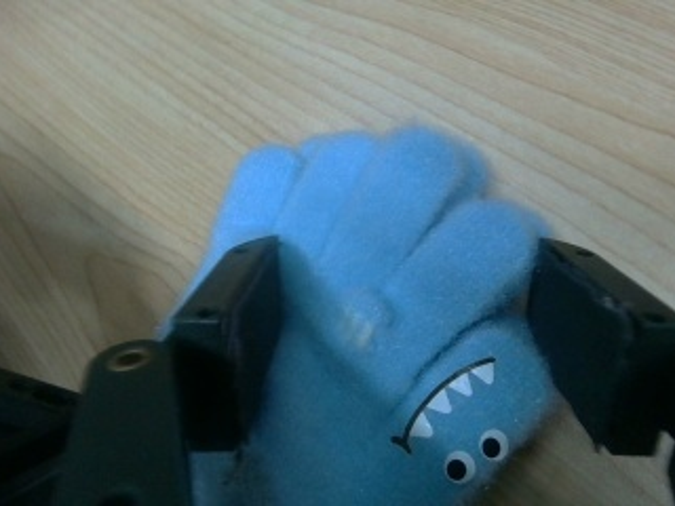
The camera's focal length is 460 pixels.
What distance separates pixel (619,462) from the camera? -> approximately 9 centimeters
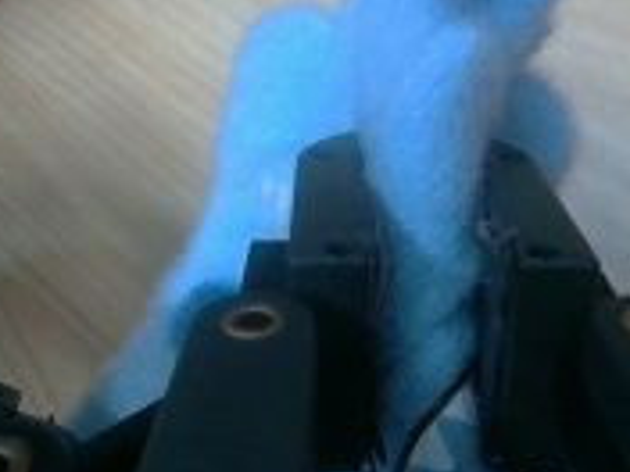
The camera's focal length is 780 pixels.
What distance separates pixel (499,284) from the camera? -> approximately 7 centimeters
